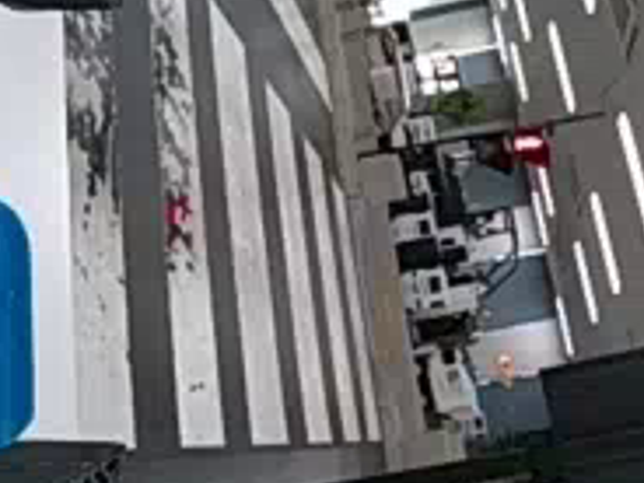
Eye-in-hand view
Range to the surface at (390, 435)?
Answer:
Approximately 659.4 cm
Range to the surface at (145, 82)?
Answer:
Approximately 286.7 cm
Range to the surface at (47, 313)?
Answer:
Approximately 60.3 cm
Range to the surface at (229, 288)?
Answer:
Approximately 332.9 cm
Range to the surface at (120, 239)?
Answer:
Approximately 243.7 cm
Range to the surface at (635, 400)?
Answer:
Approximately 150.3 cm
